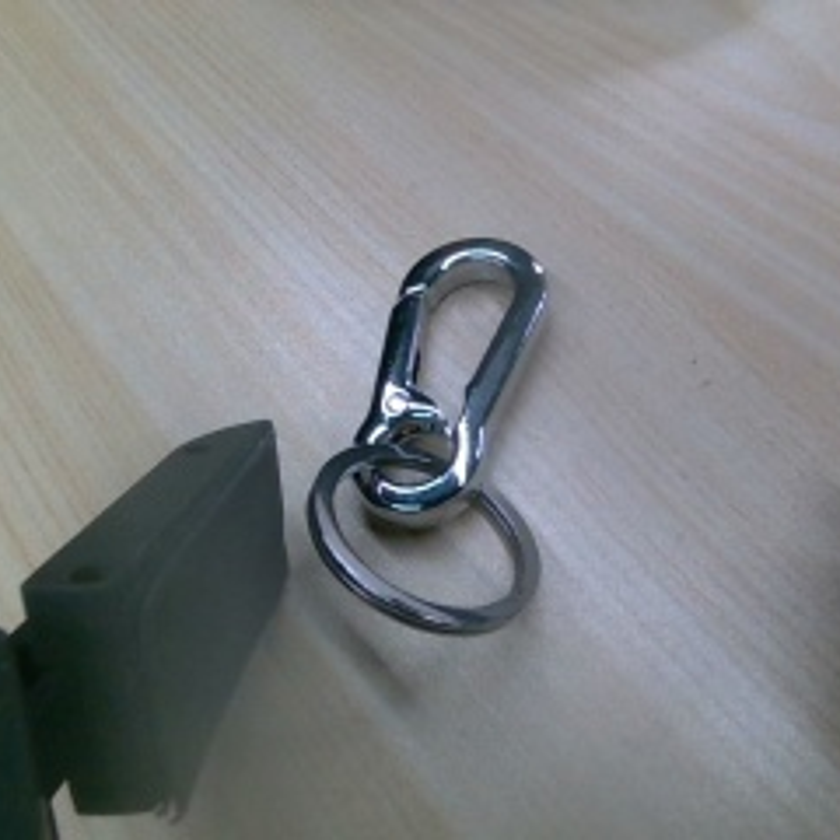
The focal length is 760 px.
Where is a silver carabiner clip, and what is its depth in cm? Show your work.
Position in the image: (474, 260)
Edge pixels: (382, 358), (497, 400)
Apparent size = √((497 − 382)² + (400 − 358)²) = 122 px
Actual size ≈ 1.9 cm
Distance = focal length × actual size / apparent size = 760 × 1.9 / 122 = 11.8 cm
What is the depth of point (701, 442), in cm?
11.2
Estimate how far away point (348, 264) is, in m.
0.13
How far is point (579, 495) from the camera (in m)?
0.11
